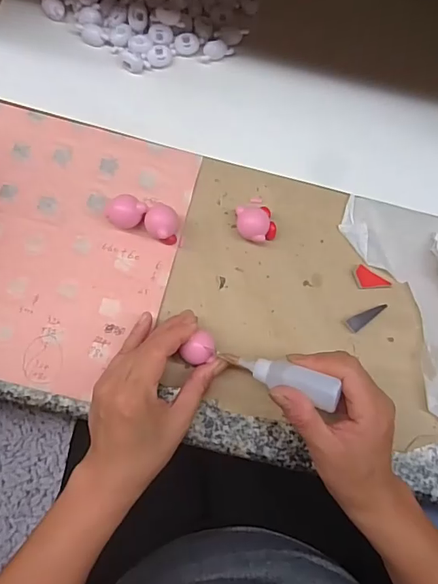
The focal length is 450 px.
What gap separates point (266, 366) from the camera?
1.082 feet

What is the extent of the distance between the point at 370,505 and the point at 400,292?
7.46 inches

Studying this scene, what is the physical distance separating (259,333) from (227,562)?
0.653 ft

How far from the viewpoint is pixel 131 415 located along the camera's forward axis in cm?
31.6

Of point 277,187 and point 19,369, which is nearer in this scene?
point 19,369

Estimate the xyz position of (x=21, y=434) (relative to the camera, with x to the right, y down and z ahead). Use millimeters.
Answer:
(-436, 315, 993)

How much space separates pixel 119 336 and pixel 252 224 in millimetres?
154

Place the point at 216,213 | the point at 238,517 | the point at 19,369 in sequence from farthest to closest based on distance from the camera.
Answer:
the point at 238,517 → the point at 216,213 → the point at 19,369

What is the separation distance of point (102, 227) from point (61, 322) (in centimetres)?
9.5

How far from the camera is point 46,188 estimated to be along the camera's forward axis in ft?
1.381

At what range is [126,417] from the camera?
31.6cm

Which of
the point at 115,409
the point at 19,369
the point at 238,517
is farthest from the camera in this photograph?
the point at 238,517

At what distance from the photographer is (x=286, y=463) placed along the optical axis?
0.376 meters

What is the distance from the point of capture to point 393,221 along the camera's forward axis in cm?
43.8

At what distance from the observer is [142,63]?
0.432 metres

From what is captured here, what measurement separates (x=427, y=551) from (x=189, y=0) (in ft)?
1.711

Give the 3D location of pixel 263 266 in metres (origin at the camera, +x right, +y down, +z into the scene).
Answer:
(0.041, -0.023, 0.415)

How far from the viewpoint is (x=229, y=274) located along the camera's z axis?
1.349 feet

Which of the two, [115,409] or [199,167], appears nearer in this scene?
[115,409]

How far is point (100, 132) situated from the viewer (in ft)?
1.434

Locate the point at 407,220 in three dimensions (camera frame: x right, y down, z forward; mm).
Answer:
(184, -70, 439)

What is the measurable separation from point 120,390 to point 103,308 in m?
0.100

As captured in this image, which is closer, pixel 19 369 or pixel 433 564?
pixel 433 564
